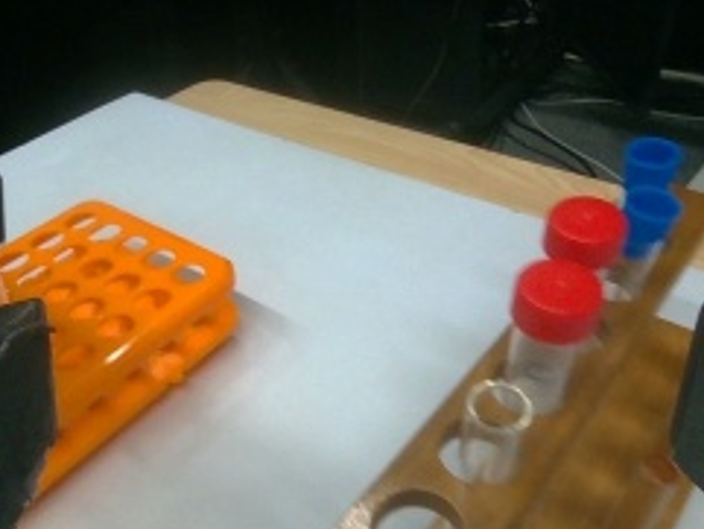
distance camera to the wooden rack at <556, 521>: 23.4 cm
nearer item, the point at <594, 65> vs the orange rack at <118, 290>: the orange rack at <118, 290>
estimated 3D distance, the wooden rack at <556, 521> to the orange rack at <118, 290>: 22.0 cm
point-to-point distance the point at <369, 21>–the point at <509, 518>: 152.2 cm
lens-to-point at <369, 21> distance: 154.1 cm
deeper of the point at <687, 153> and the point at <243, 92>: the point at <687, 153>
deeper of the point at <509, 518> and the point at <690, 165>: the point at <690, 165>
